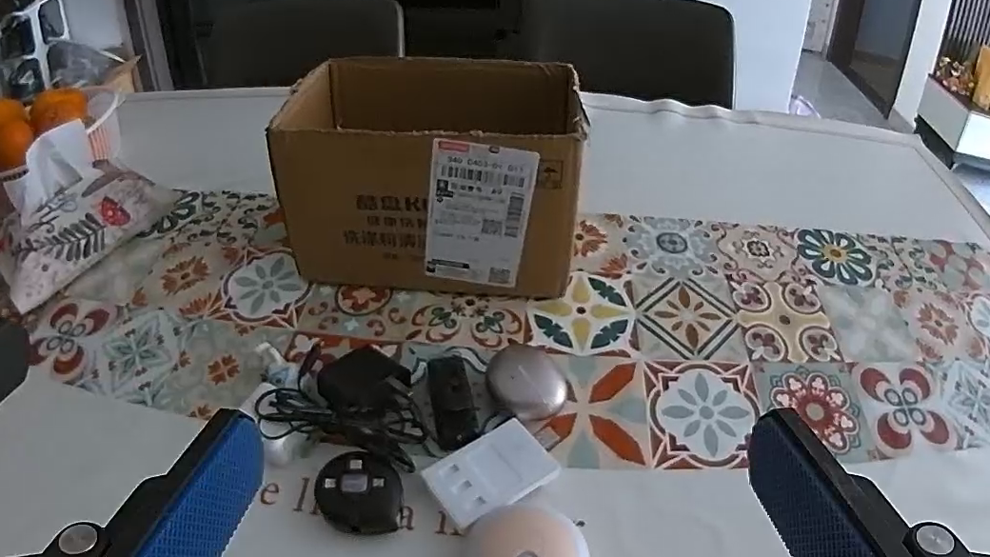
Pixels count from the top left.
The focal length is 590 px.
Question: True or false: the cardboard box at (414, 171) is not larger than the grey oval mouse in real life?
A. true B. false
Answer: B

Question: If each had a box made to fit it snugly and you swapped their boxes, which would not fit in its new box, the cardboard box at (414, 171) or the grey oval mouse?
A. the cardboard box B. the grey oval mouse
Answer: A

